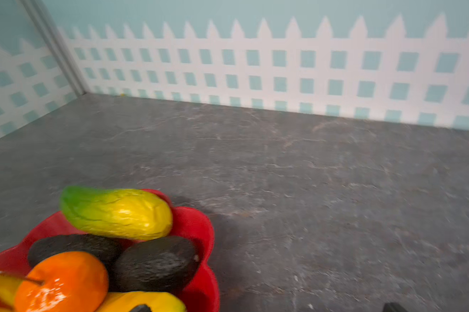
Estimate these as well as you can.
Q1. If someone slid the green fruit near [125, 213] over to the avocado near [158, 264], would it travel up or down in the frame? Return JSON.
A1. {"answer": "down"}

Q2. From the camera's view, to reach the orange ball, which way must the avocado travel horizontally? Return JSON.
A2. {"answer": "left"}

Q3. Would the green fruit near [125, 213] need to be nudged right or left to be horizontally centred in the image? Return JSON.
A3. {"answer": "right"}

